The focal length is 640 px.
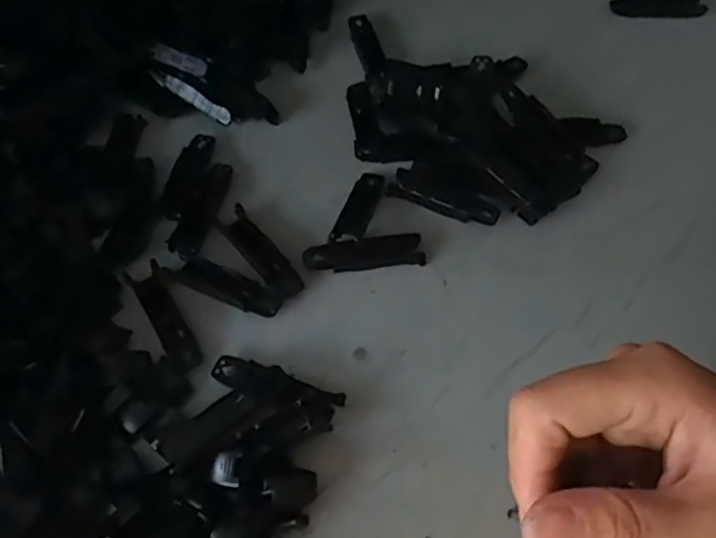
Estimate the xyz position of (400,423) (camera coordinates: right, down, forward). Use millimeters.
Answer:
(20, 73, 301)

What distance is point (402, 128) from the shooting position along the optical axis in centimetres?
38.7

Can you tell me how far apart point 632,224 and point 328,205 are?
0.170 metres

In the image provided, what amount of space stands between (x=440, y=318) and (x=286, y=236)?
3.79 inches

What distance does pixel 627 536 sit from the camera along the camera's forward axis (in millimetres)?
171

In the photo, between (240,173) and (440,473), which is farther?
(240,173)

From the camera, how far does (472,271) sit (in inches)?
13.47

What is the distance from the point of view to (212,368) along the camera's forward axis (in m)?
0.309

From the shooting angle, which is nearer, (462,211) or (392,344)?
(392,344)

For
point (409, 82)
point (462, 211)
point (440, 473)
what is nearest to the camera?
point (440, 473)

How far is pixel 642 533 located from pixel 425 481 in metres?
0.127

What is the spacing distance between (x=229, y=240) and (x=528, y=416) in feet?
0.690

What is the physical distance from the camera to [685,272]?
34.6 centimetres

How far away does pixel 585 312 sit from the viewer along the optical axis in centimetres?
33.1

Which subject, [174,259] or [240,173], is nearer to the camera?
[174,259]

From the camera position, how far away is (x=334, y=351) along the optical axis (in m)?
0.318

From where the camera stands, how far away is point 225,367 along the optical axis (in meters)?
0.309

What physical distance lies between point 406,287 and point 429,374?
5.0 cm

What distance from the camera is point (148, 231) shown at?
348mm

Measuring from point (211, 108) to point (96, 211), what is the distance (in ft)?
0.317

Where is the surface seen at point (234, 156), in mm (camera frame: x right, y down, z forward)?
(-75, -68, 386)

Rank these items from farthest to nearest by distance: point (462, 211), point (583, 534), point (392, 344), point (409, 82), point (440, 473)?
point (409, 82) → point (462, 211) → point (392, 344) → point (440, 473) → point (583, 534)

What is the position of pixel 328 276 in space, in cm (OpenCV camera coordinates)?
(-1.6, 0.4, 33.9)
